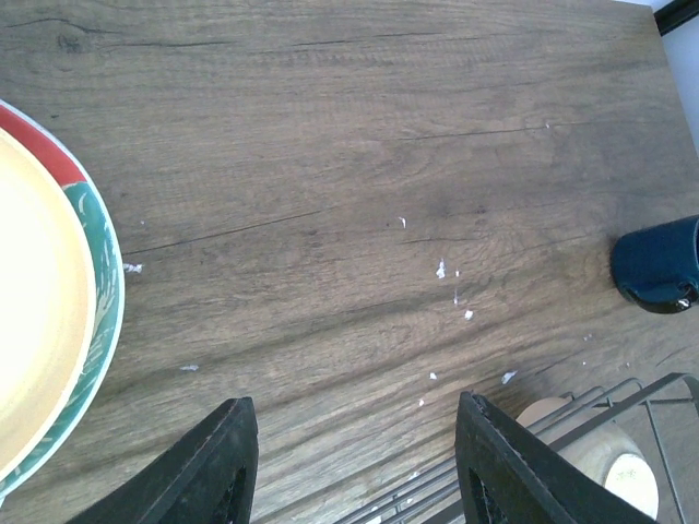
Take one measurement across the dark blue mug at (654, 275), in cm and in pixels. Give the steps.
Real span ~ 9.0 cm
Edge pixels: (654, 226), (654, 312)
Apparent span = 312 - 226 = 86 px
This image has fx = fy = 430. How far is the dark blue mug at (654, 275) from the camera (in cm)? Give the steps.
Distance from the camera = focal length * real span / apparent span = 430 * 9.0 / 86 = 45.0 cm
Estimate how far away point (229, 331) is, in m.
0.276
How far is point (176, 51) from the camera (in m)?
0.291
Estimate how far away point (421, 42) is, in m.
0.395
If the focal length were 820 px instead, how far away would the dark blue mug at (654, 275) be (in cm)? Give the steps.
Distance from the camera = focal length * real span / apparent span = 820 * 9.0 / 86 = 85.8 cm
